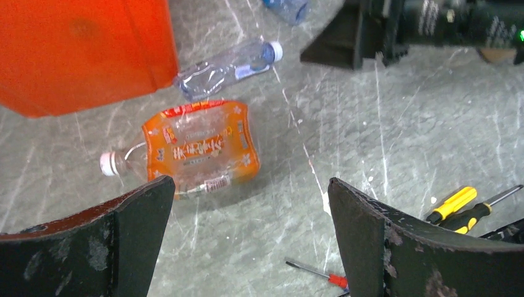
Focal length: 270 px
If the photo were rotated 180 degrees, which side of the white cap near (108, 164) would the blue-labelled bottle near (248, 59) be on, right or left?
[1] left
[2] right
[1] left
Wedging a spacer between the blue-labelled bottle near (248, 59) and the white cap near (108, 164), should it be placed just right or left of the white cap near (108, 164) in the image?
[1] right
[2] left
[1] right
